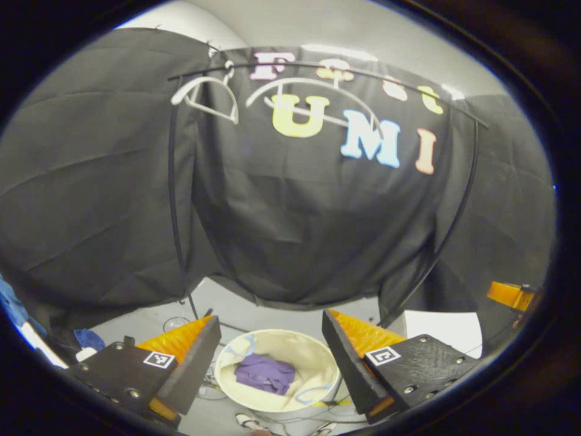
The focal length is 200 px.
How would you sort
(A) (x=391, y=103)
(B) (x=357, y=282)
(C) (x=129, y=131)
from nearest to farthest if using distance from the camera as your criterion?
(C) (x=129, y=131)
(A) (x=391, y=103)
(B) (x=357, y=282)

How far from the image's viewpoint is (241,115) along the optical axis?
0.966 metres

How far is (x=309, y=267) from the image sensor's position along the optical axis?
119.2cm

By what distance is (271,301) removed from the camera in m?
1.244

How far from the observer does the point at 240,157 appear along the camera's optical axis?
102.4 centimetres

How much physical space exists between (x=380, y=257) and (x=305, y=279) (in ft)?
1.761

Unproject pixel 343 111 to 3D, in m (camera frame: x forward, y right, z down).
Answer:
(0.934, 0.331, -0.697)

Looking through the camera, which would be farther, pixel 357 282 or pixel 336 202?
pixel 357 282

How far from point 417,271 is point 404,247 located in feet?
0.917

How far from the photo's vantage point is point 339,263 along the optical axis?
119.1 cm

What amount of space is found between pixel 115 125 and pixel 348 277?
1.724m

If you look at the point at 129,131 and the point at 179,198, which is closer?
the point at 129,131

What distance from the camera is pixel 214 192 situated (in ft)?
3.618

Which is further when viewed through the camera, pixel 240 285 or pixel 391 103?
pixel 240 285

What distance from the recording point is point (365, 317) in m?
1.214

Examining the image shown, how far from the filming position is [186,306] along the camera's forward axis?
1.001 m

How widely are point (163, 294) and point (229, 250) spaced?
60.1cm

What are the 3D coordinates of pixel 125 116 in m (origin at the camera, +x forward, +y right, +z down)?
(0.545, -0.771, -0.581)

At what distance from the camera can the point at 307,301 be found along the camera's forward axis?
52.13 inches

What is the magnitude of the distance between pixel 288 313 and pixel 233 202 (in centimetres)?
90.0

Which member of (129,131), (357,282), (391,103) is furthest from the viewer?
(357,282)

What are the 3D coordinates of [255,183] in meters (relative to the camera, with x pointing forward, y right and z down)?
(1.053, -0.195, -0.222)

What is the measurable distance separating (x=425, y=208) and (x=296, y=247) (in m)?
0.911
